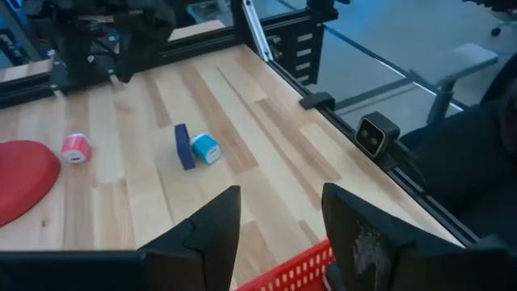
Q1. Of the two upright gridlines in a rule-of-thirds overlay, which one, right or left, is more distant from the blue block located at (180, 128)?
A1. right

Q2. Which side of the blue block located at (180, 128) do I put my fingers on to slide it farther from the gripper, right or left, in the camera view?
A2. right

